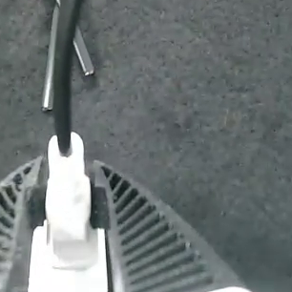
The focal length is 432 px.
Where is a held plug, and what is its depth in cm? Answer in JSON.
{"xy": [65, 205], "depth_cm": 11.9}
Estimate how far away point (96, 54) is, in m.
0.172
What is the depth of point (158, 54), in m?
0.171
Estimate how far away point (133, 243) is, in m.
0.096
